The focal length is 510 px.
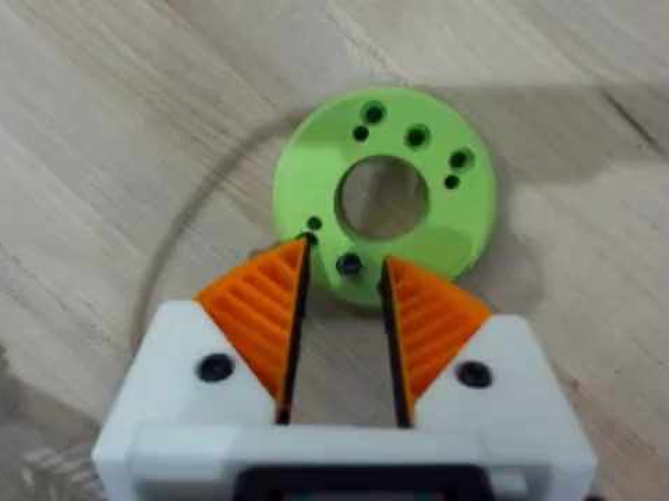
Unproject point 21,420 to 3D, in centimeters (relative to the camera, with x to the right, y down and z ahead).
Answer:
(-16.0, 8.7, 26.0)

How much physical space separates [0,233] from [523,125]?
0.24m

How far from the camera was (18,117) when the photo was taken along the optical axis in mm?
225

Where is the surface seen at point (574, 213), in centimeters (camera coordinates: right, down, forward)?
(10.0, -1.5, 21.2)

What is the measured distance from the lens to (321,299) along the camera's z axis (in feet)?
0.76

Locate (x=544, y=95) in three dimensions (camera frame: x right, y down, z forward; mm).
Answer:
(84, -62, 203)

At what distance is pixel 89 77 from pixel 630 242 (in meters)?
0.24

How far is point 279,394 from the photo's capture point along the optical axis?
0.452ft

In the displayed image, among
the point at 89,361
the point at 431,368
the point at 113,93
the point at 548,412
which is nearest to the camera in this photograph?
the point at 548,412

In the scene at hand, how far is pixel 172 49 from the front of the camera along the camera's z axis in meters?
0.21

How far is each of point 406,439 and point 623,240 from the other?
0.501ft

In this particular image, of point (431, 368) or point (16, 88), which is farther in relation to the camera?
point (16, 88)

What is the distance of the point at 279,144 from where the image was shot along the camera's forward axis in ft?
0.71

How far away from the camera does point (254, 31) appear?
20.7 centimetres

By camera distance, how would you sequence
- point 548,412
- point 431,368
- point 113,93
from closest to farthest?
point 548,412 → point 431,368 → point 113,93

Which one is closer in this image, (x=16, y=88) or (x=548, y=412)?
(x=548, y=412)

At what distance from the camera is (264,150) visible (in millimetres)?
218

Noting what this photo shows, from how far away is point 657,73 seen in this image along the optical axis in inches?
7.77

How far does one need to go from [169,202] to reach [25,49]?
0.293 feet

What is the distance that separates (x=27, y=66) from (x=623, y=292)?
275 millimetres

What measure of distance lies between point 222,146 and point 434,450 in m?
0.16

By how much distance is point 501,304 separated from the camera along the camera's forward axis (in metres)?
0.22

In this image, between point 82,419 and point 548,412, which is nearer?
point 548,412
